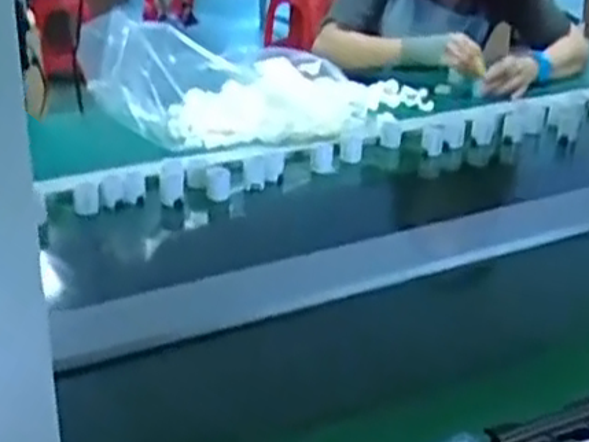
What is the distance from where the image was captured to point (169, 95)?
1.311 meters

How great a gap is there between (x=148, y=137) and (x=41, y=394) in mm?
953

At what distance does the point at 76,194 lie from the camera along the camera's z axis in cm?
108.5

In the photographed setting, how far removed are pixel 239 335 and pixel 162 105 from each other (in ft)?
1.835

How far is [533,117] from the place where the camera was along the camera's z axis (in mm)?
1420

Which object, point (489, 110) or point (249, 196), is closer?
point (249, 196)

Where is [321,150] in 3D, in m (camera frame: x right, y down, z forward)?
(0.040, -0.104, 1.266)

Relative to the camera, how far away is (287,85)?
4.995ft

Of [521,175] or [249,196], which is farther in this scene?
[521,175]

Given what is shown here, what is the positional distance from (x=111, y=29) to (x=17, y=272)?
0.998 meters

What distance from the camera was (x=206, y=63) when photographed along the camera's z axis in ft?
4.453

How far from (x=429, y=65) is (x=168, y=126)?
561mm

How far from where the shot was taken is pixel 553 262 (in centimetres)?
107.2

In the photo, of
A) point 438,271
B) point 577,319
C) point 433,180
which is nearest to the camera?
point 438,271

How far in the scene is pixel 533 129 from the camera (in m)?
1.443

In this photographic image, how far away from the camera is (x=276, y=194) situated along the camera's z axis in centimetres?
124.8

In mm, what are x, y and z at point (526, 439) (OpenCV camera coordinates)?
(165, 156, 617)

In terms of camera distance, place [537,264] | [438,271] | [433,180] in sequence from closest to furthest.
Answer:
[438,271] → [537,264] → [433,180]

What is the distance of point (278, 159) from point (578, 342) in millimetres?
495

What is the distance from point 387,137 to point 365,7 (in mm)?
509

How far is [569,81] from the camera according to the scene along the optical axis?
158.7cm

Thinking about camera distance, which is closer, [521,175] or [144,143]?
[144,143]

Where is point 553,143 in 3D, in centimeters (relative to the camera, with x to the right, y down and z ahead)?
(41.7, -12.5, 139.8)
